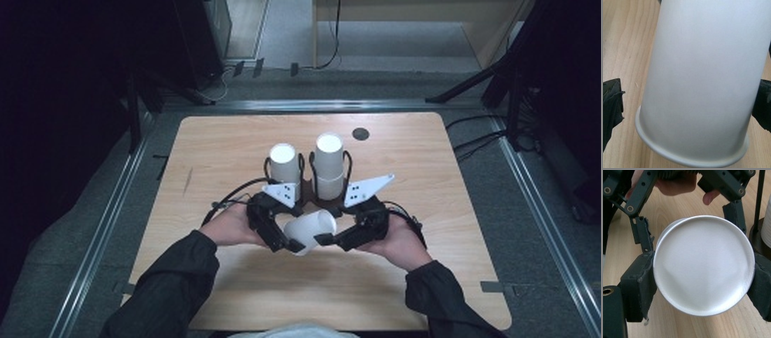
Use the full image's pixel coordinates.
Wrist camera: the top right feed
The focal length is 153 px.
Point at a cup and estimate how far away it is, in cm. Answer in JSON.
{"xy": [704, 76], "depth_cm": 6.7}
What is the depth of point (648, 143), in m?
0.08
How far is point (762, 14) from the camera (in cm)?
6.2
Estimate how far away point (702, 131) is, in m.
0.07
